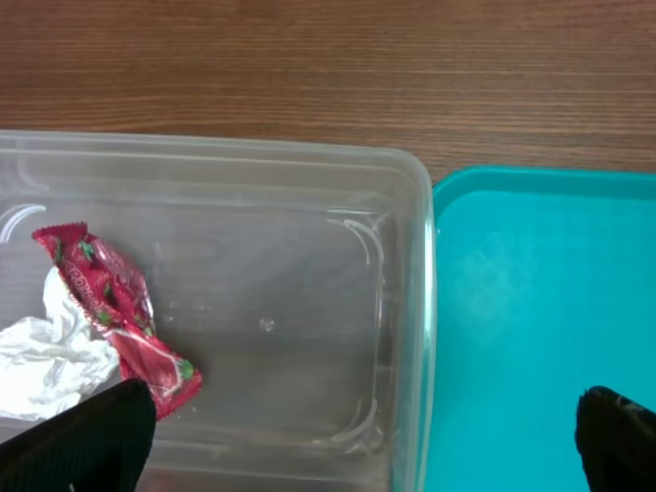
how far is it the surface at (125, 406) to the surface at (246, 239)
234 mm
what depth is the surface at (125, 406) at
88 mm
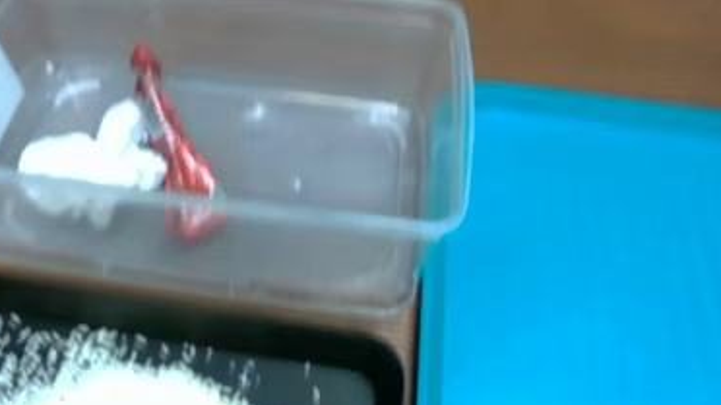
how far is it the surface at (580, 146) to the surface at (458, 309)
178 mm
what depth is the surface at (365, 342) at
368 mm
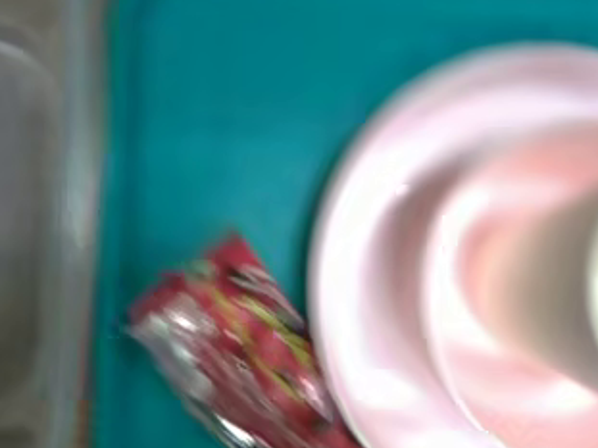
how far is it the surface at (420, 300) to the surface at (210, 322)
84 mm
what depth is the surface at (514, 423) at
257 mm
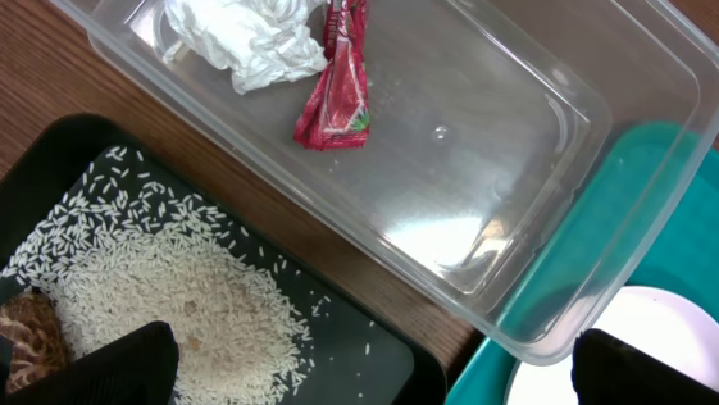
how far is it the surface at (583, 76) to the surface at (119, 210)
324 mm
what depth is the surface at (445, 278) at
286 mm
